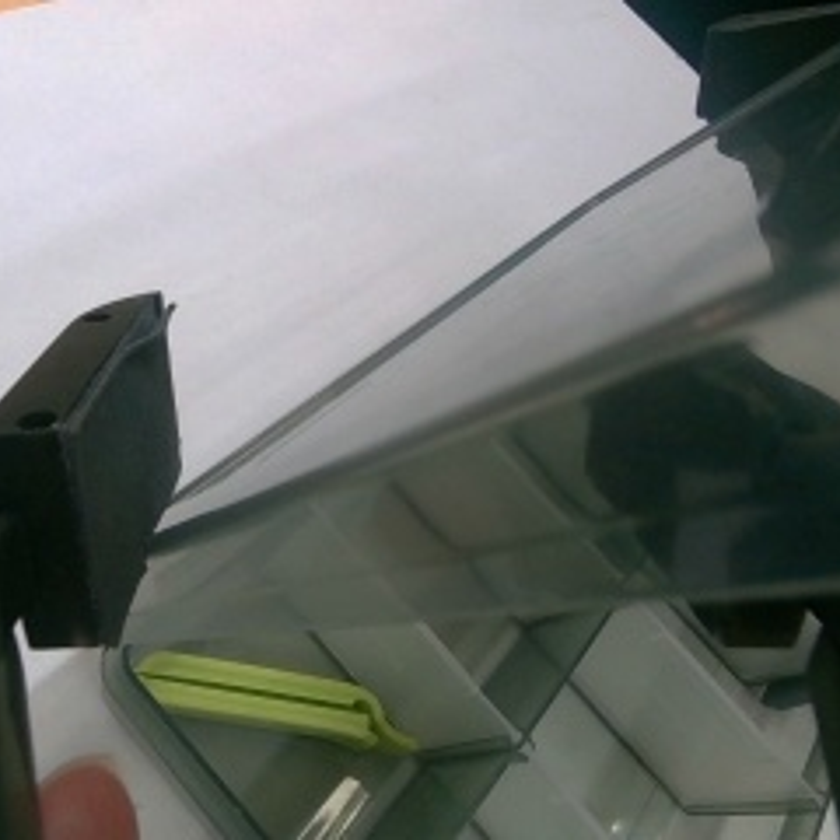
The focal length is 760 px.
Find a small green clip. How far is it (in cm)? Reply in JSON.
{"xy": [267, 698], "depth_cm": 16.2}
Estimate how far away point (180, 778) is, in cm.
14.4
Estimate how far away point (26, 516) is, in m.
0.079
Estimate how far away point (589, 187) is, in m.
0.321
